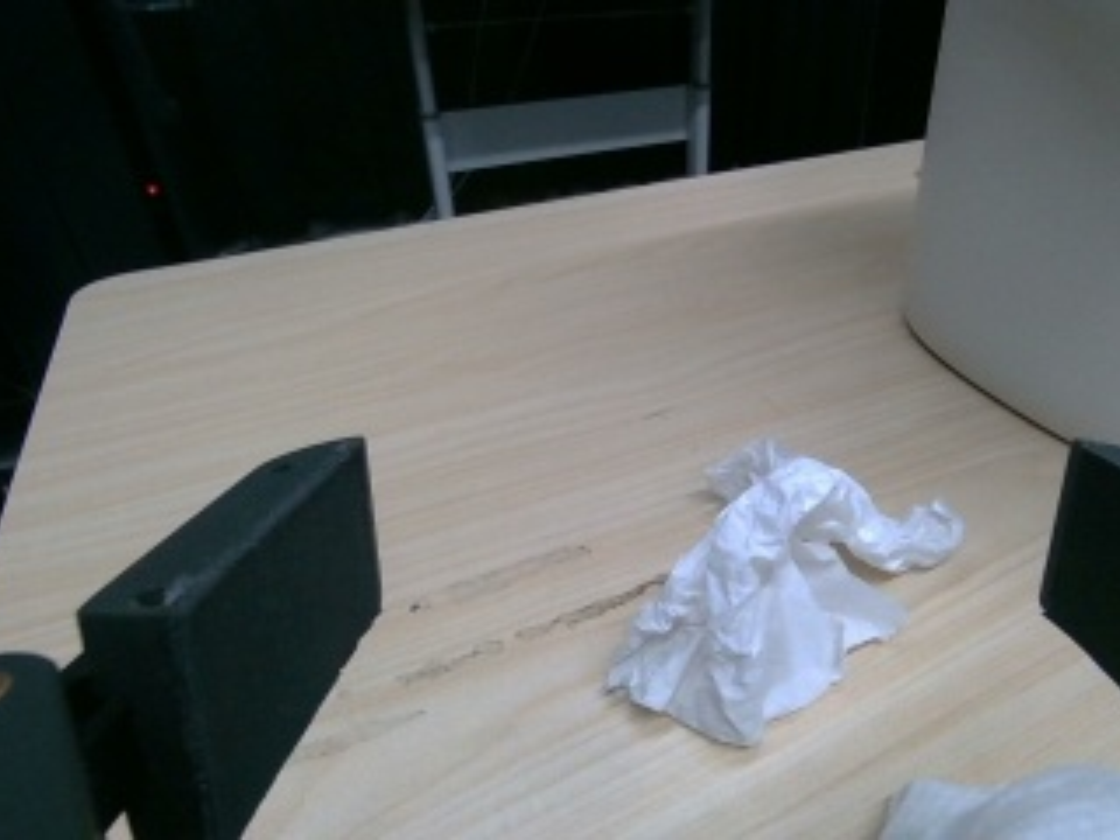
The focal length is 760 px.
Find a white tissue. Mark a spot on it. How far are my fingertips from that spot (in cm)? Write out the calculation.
Where the fingertips would meet: at (708, 470), depth: about 11.4 cm
White tissue: at (761, 614), depth: about 18.9 cm
Ahead = object depth - fingertip depth = 18.9 - 11.4 = 7.5 cm
Right of the fingertips: about 2.0 cm
Down from the fingertips: about 4.1 cm
Straight-line distance = sqrt(ahead^2 + right^2 + down^2) = sqrt(7.5^2 + 2.0^2 + 4.1^2) = 8.8 cm
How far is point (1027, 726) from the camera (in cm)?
19.0
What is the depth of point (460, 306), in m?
0.383
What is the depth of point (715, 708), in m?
0.184
